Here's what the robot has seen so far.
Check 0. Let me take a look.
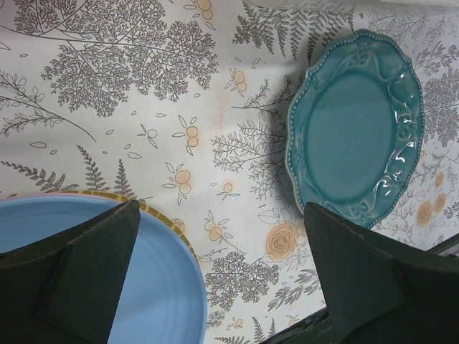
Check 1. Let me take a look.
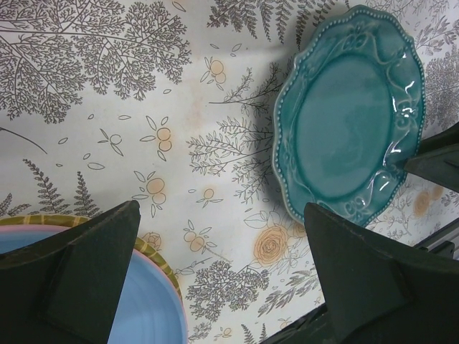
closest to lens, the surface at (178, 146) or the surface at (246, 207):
the surface at (178, 146)
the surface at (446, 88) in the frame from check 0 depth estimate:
37.5 centimeters
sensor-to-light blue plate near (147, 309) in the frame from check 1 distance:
18.4 centimeters
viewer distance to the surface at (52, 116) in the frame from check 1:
15.9 centimeters
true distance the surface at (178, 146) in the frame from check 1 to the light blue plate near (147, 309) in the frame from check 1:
11.2 centimeters
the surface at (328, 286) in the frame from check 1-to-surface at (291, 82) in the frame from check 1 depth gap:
8.6 centimeters
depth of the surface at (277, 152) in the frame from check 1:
21.2 centimeters
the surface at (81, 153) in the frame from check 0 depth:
18.9 centimeters
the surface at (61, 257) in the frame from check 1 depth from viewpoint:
7.9 centimeters
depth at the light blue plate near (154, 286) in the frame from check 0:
20.1 centimeters
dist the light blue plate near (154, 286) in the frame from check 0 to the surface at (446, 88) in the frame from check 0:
43.7 centimeters
